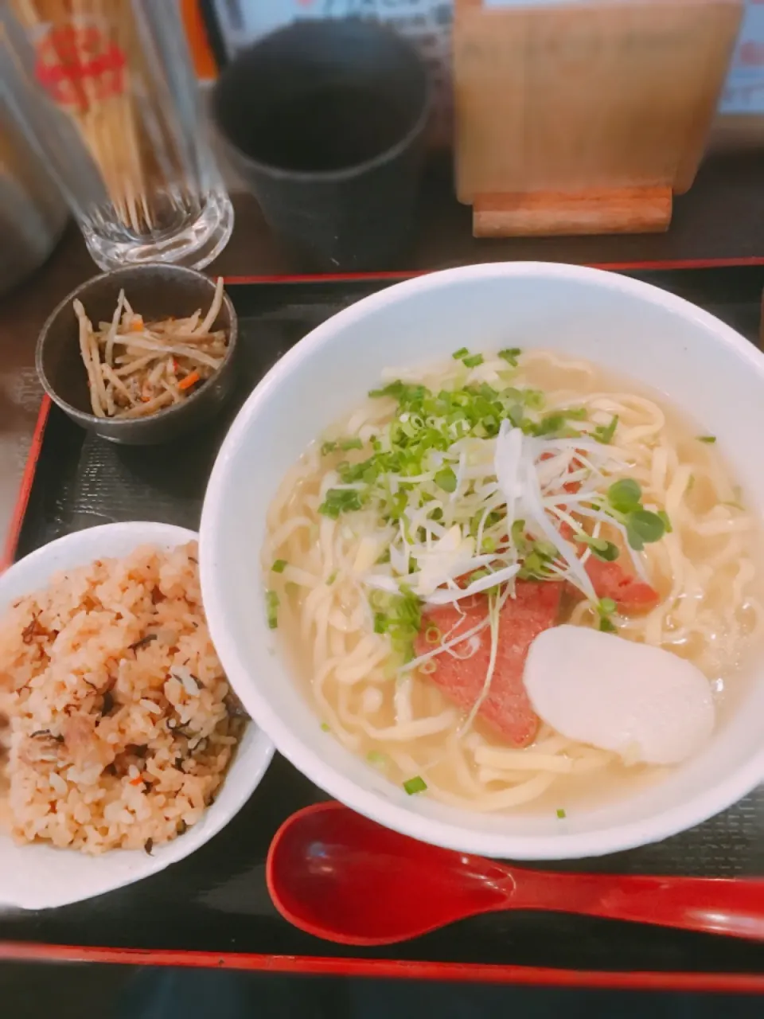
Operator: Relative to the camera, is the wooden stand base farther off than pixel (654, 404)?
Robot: Yes.
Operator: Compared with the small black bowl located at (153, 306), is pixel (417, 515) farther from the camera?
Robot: No.
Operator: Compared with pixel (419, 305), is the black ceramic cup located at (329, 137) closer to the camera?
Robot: No.
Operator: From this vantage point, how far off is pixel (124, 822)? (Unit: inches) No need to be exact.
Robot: Roughly 14 in.
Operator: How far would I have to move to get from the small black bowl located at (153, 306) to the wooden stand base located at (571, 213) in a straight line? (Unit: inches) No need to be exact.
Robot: Roughly 7 in.
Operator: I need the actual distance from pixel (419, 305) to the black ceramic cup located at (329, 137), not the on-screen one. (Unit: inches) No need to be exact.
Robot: Roughly 5 in.
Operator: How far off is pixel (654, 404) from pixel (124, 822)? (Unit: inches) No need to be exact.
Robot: Roughly 9 in.
